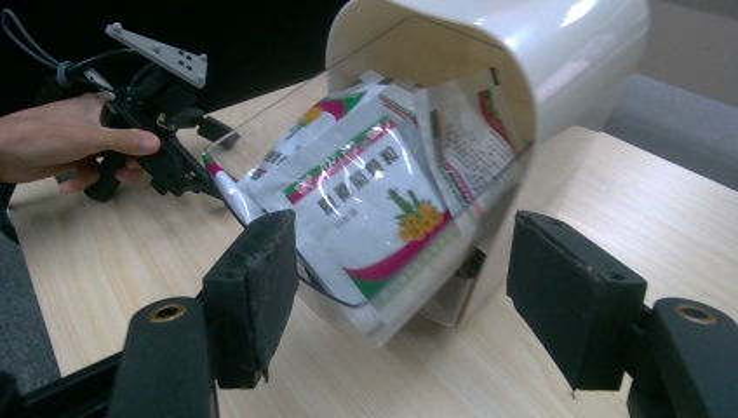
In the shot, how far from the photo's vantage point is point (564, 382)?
25.6 cm

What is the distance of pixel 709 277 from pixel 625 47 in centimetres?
24.1

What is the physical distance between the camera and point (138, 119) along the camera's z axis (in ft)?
1.026

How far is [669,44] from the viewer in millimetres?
1253

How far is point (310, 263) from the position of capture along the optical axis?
0.151m

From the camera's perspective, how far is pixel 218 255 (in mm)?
322

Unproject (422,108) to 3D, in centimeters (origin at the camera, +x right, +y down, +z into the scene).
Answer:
(2.5, -4.7, 17.5)

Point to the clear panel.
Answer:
[382, 225]

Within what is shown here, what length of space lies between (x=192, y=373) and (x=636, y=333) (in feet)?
0.244

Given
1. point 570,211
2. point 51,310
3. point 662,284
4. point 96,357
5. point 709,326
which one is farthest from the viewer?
point 570,211

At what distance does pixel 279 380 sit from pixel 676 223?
1.294ft

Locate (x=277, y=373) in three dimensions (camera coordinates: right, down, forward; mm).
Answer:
(-60, 110, 253)

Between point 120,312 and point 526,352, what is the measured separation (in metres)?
0.300

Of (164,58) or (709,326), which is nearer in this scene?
(709,326)

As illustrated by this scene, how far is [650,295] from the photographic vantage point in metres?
0.309

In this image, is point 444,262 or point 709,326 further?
point 444,262

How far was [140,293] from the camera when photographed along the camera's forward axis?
0.959 ft

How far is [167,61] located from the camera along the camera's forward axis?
0.293 metres
